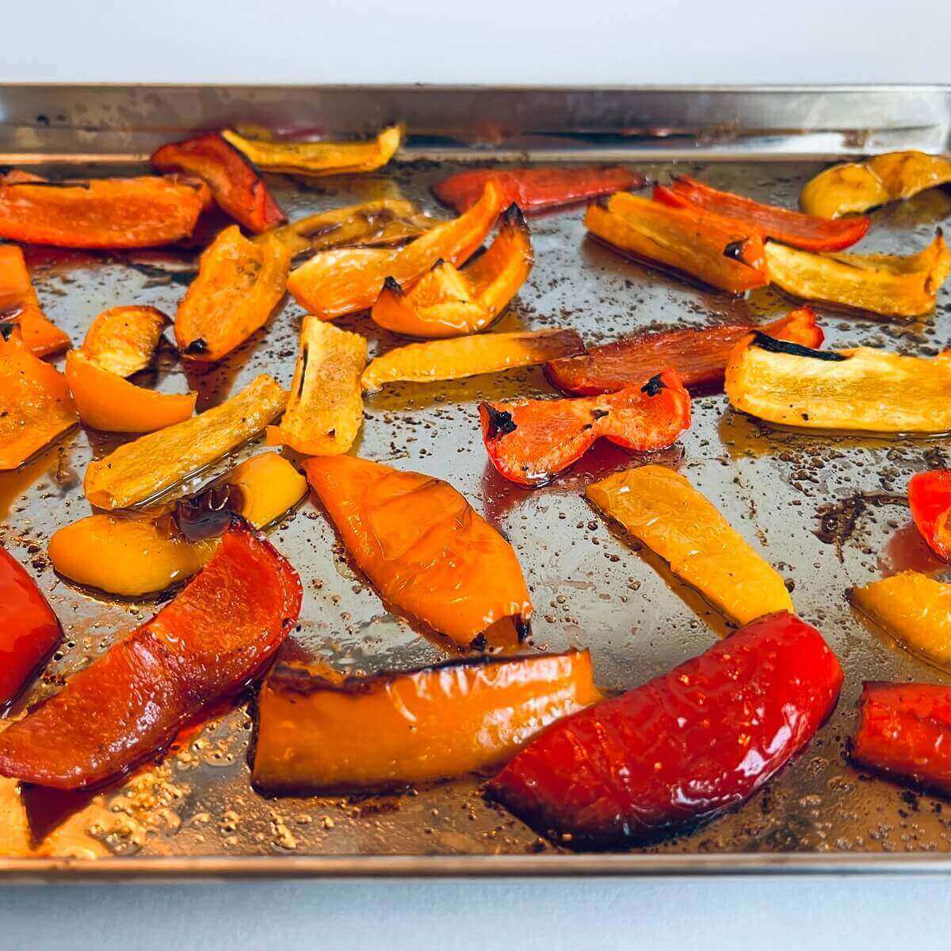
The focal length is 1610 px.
Depth comparison between the surface at 338,439 and the deep red pepper wedge @ 678,741: which is farther? the surface at 338,439
What's the camera's distance to the surface at 96,788? about 15.5 in
How far away does the orange bell pepper slice @ 408,722 sit from the point where this was shot? about 15.4 in
